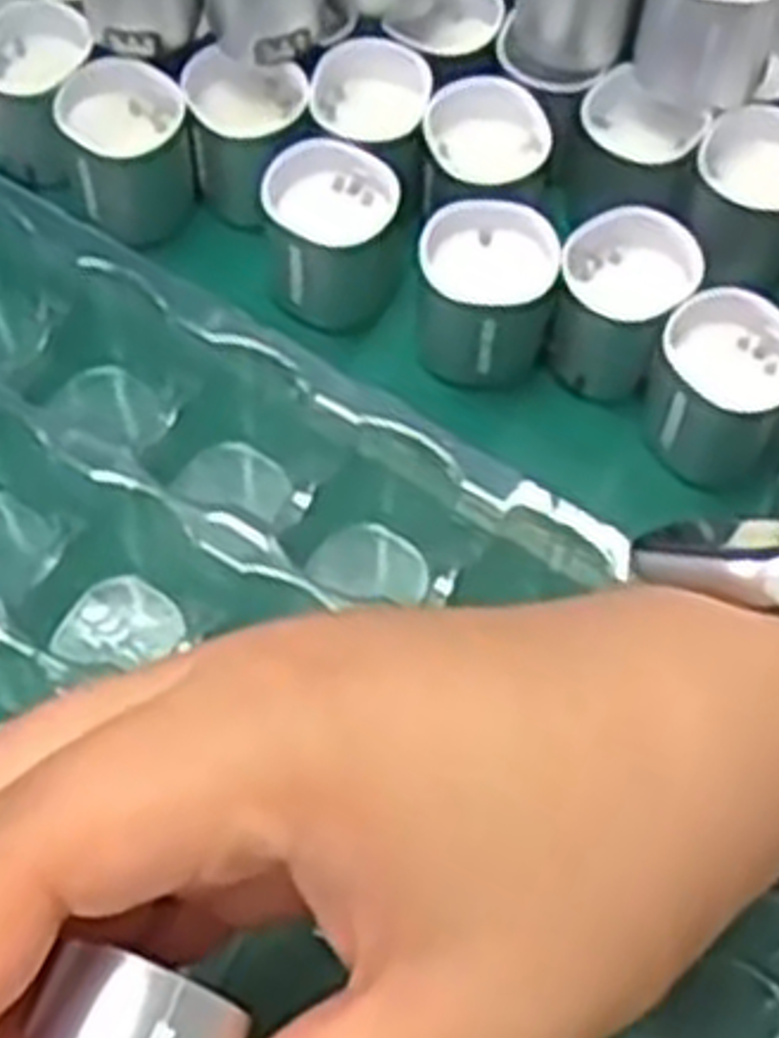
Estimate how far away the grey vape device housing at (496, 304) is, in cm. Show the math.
Opposite edges: (486, 198), (486, 389)
True span ≈ 4.4 cm
Span in the image = 389 - 198 = 191 px
Focal length ≈ 1670 px
Distance from the camera = focal length * true span / span in the image = 1670 * 4.4 / 191 = 38.5 cm
